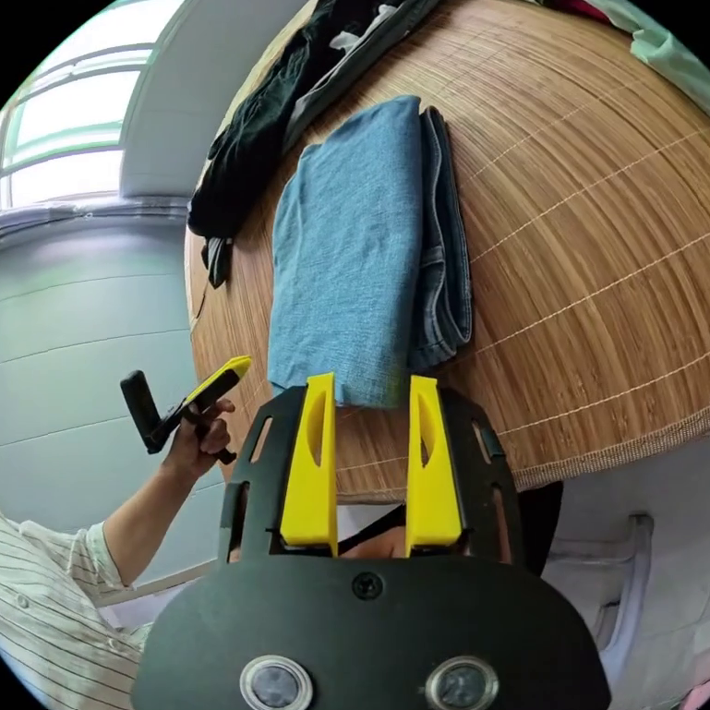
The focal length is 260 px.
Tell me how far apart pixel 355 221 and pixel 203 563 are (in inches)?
82.47

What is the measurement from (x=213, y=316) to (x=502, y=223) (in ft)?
3.109

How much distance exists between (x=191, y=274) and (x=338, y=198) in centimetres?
130.4

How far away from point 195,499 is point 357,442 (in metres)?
1.751

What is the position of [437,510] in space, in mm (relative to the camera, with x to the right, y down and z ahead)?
(22, 42, 60)

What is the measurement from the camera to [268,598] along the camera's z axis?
0.119 feet

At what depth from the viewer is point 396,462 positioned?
28.9cm

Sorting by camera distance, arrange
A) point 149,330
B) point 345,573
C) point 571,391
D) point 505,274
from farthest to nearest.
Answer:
point 149,330, point 505,274, point 571,391, point 345,573

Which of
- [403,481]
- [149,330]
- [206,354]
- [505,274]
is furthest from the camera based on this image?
[149,330]

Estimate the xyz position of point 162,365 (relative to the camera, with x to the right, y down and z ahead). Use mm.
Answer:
(-1485, 33, 1686)

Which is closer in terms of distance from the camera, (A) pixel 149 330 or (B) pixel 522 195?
(B) pixel 522 195

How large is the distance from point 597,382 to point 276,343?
36.9 cm

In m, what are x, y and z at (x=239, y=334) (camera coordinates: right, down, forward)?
(-0.314, -0.061, 0.666)

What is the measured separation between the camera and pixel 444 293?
0.676 ft

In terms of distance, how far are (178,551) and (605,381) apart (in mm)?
2125

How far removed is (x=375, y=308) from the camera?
8.57 inches

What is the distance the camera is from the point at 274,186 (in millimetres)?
497

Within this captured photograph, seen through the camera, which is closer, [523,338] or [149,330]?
[523,338]

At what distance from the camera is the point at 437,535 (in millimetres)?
53

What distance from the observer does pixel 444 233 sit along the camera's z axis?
216 mm

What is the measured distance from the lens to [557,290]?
0.513ft

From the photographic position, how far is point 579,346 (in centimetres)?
14.5

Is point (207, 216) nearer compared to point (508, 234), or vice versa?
point (508, 234)
